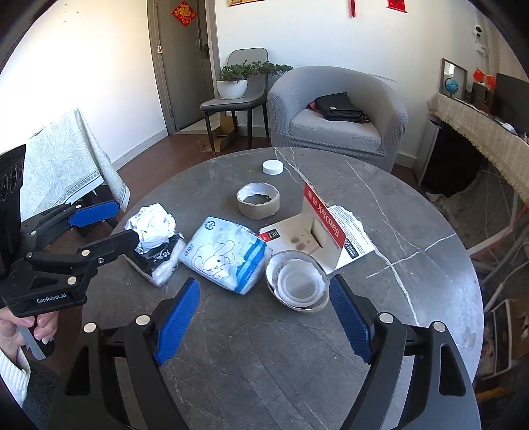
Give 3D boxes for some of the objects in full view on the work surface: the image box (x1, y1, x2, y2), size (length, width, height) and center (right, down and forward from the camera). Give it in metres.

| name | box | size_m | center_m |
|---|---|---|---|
| blue tissue pack | [180, 217, 268, 295] | [0.073, 0.056, 0.023] | [-0.033, 0.038, 0.179] |

